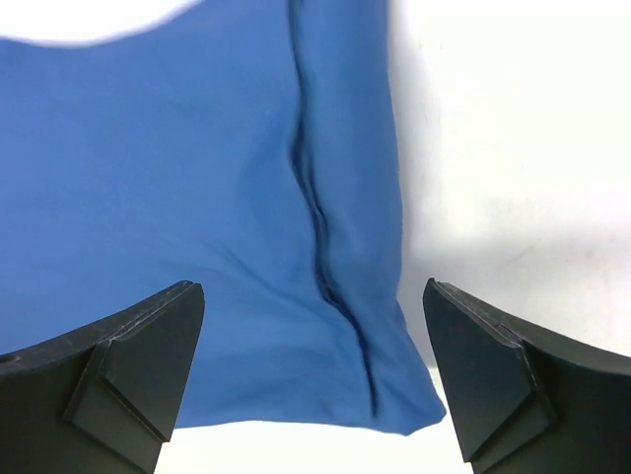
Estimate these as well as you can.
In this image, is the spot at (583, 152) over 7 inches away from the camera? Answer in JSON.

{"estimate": true}

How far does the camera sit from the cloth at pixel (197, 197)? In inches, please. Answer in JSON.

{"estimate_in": 12}

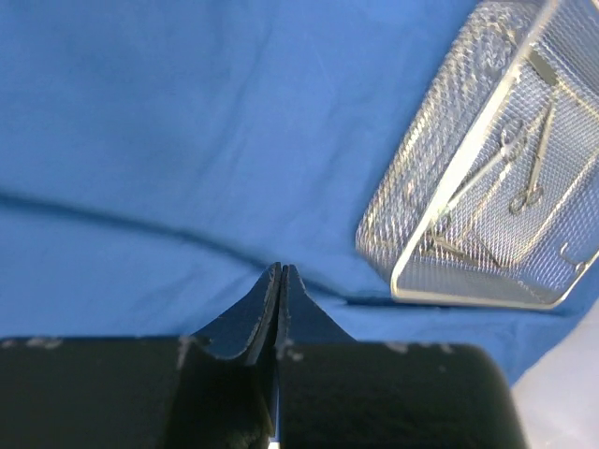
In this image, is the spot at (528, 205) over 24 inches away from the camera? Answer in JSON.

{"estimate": false}

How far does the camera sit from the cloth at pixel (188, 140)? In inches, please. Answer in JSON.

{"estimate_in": 9}

